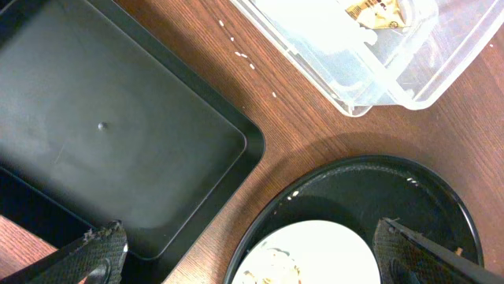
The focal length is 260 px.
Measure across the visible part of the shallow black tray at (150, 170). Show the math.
Physical span ≈ 19.3 cm
Edge pixels: (20, 223), (163, 46)
Apparent span = √((163 - 20)² + (223 - 46)²) = 228 px
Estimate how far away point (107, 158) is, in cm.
24.9
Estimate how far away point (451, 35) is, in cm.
25.4
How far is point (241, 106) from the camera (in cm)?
28.0
